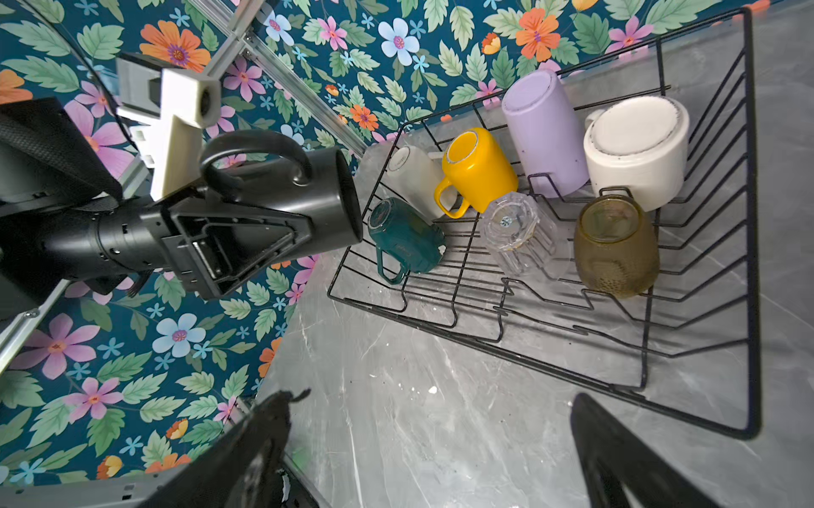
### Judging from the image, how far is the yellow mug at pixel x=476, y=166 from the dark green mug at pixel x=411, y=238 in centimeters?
Roughly 13.3 centimeters

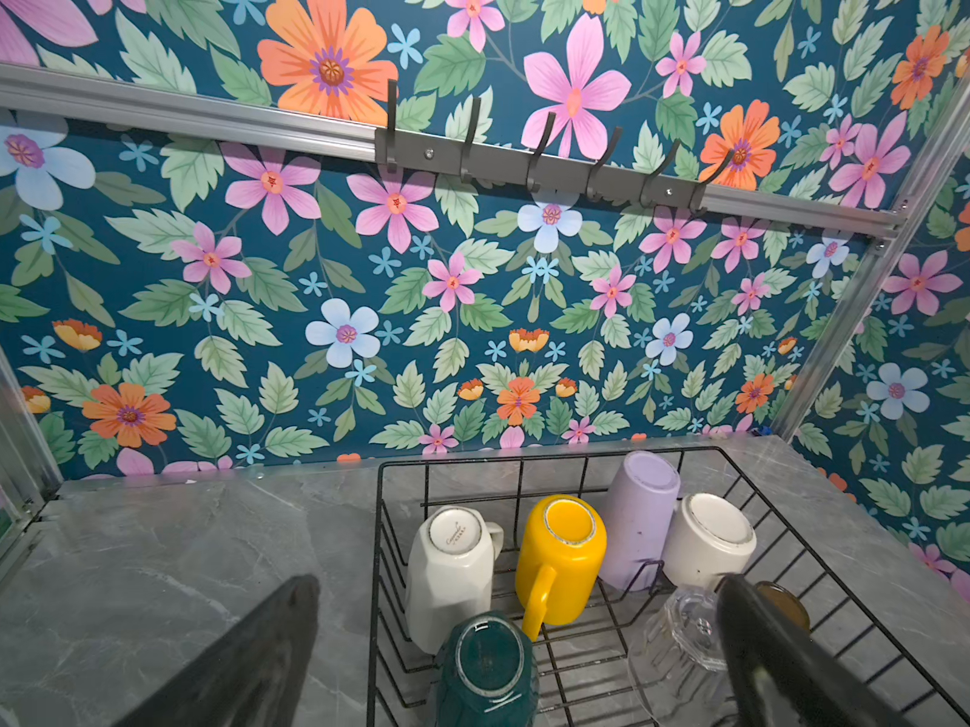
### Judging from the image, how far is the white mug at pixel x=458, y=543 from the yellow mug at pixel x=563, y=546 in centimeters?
Roughly 9.7 centimeters

